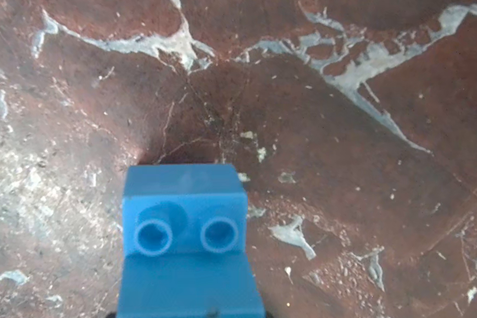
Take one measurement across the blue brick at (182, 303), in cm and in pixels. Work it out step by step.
True size ≈ 3.1 cm
Edges: (118, 305), (261, 301)
Size in the image = sqrt((261 - 118)^2 + (305 - 301)^2) = 143 px
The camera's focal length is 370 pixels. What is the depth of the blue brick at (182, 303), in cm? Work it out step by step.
Depth = focal length * true size / size in the image = 370 * 3.1 / 143 = 8.0 cm
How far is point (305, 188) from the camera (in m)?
0.16
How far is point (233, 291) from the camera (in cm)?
8.4
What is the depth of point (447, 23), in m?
0.14
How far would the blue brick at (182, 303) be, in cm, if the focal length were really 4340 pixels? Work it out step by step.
Depth = focal length * true size / size in the image = 4340 * 3.1 / 143 = 94.1 cm
